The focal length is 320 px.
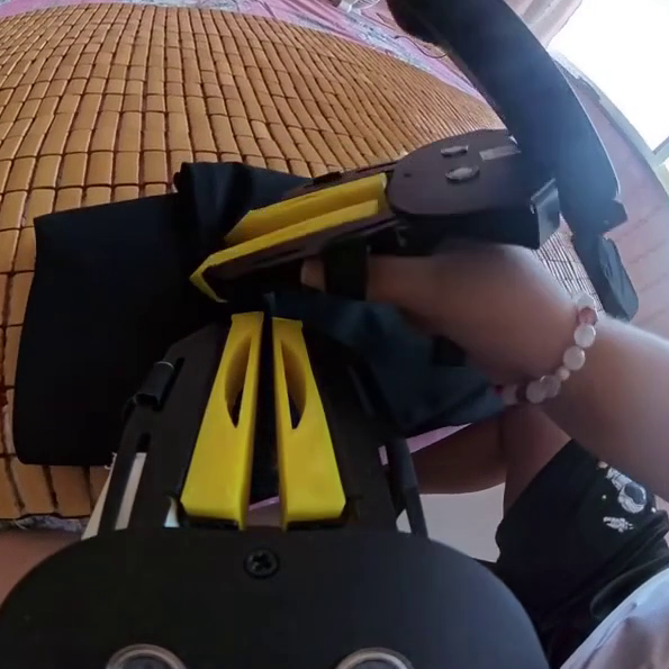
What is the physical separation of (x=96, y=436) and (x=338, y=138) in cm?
39.6

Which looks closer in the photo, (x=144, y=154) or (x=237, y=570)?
(x=237, y=570)

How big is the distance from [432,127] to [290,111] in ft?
1.039

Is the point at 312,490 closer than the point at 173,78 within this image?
Yes

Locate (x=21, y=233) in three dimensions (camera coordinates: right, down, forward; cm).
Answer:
(-21.1, -6.8, 13.8)

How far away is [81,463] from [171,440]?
0.116m

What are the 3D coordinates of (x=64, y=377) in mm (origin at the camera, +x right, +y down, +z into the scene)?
(-139, 25, 125)

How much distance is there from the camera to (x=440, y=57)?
0.924m

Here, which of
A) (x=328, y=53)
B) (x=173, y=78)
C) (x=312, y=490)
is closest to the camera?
(x=312, y=490)

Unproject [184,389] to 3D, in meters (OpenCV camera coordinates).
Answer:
(-0.041, 0.016, 0.081)

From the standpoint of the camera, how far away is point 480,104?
2.757ft

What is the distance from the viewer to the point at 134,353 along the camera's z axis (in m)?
0.149

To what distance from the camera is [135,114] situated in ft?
0.724

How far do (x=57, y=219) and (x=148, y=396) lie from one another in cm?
15.3

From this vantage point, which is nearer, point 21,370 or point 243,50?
point 21,370

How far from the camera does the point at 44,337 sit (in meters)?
0.123

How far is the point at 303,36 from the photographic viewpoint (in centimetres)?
47.3

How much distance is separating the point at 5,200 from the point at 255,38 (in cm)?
50.2

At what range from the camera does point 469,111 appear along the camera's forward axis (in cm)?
70.4

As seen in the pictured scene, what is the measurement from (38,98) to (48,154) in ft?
0.392

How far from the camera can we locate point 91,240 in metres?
0.145

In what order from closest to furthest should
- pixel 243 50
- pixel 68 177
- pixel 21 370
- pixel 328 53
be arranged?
pixel 21 370
pixel 68 177
pixel 243 50
pixel 328 53

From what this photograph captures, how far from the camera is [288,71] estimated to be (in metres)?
0.378
